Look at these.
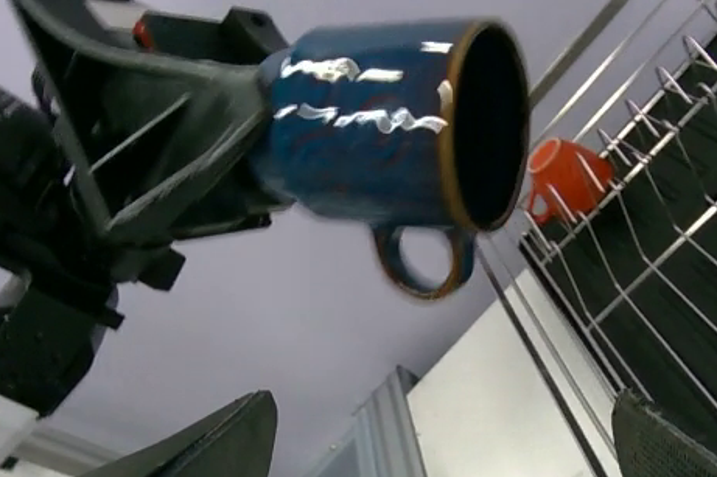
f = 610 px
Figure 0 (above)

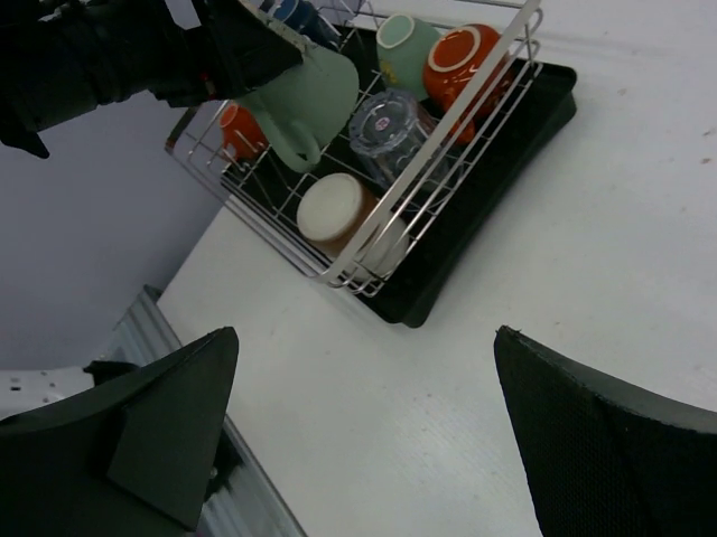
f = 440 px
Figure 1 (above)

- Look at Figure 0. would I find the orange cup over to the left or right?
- Right
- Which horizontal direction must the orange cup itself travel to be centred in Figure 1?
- Right
